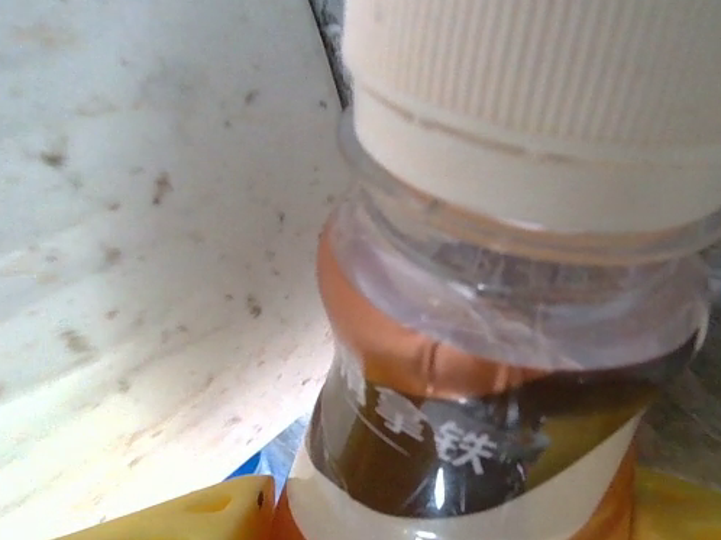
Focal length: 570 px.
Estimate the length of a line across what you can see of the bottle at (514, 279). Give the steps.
Physical size: about 4.9 cm
Edges: (318, 252), (707, 306)
Size in pixels = sqrt((707 - 318)^2 + (306 - 252)^2) = 393 px
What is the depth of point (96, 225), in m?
0.08
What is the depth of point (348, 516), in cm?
6.9
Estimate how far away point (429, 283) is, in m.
0.06
